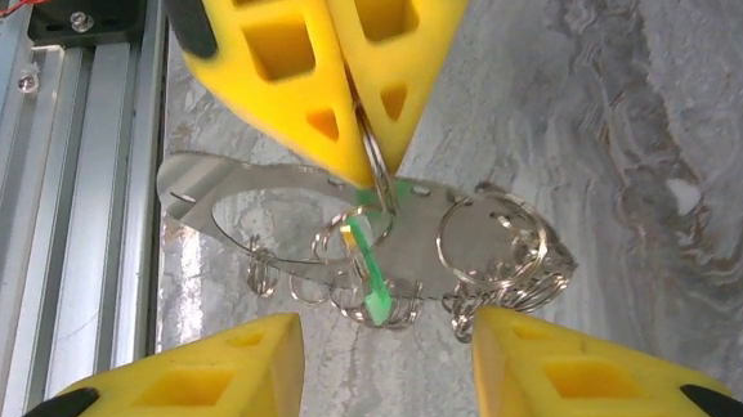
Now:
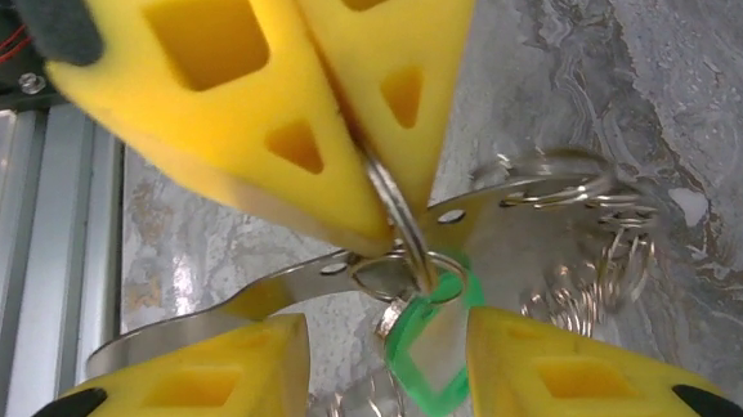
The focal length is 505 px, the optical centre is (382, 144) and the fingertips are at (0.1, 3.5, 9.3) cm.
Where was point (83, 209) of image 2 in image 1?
[125, 145]
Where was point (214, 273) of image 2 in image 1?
[244, 214]
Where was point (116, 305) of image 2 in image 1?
[153, 233]
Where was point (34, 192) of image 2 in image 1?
[80, 126]
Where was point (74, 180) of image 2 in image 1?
[117, 116]
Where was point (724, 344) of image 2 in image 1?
[695, 321]
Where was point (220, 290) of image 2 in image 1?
[249, 229]
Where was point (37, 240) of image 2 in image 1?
[83, 174]
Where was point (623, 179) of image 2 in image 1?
[626, 166]
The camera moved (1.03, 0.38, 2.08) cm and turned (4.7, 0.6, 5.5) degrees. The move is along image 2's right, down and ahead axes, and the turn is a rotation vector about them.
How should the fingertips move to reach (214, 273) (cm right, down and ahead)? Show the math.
In image 1: (244, 214)
Lens distortion: small
Without the rotation = (244, 214) rotated by (-4.7, -0.6, -5.5) degrees = (246, 271)
Disparity in x = 246 - 214 = 32 px
Pixels from centre = 246 - 382 = -136 px
Depth = (focal length * move right - pixels from centre * move ahead) / disparity = (505 * 1.03 - (-136) * 2.08) / 32 = (520.15 - (-282.88)) / 32 = 803.03 / 32 = 25.1 cm
Right of the camera = (x - centre x) * depth / focal length = (214 - 382) * 25.1 / 505 = -8.4 cm
Down from the camera = (y - centre y) * depth / focal length = (273 - 144) * 25.1 / 505 = 6.4 cm
Offset = (right, down, depth) - fingertips = (-8.4, 6.4, 25.1) - (0.1, 3.5, 9.3) = (-8.5, 2.9, 15.8) cm
Between the fingers? no
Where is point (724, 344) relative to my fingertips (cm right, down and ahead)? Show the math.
In image 1: (695, 321)
Lens distortion: small
Without the rotation = (695, 321) rotated by (-4.7, -0.6, -5.5) degrees = (715, 336)
Disparity in x = 715 - 724 = -9 px, too small to triangulate
Depth ≈ 22.5 cm
Right of the camera ≈ 15.4 cm
Down from the camera ≈ 9.0 cm
Offset = (right, down, depth) - fingertips = (15.4, 9.0, 22.5) - (0.1, 3.5, 9.3) = (15.3, 5.5, 13.2) cm
Between the fingers? no
